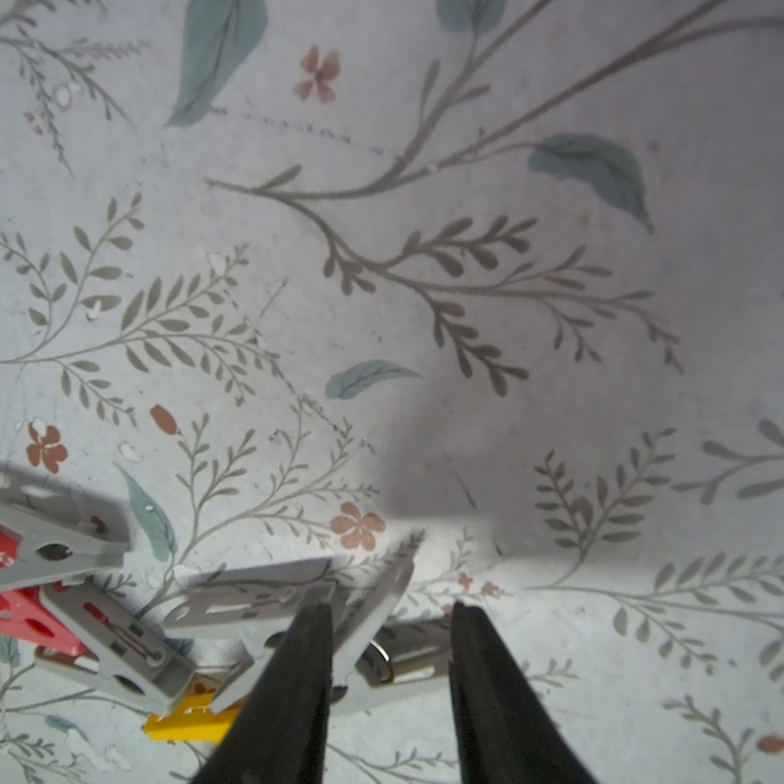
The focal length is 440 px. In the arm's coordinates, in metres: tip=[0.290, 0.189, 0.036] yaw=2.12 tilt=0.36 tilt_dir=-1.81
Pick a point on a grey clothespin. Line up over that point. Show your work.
Grey clothespin: at (371, 620)
Spot straight below the gripper: (413, 572)
Offset right in the image ≈ -0.009 m
Offset up in the image ≈ -0.011 m
Image right, in the arm's axes = (cos(yaw), sin(yaw)) = (cos(2.12), sin(2.12)) = (-0.522, 0.853)
Image up, in the arm's axes = (-sin(yaw), cos(yaw)) = (-0.853, -0.522)
Move = offset right × image right + offset up × image up = -0.009 × (-0.522, 0.853) + (-0.011) × (-0.853, -0.522) = (0.014, -0.002) m
New position = tip + move = (0.290, 0.189) + (0.014, -0.002) = (0.304, 0.187) m
Length of the move = √(0.014² + (-0.002)²) = 0.014 m
Lined up before the move (within 0.02 m)? 0.014 < 0.02, so yes
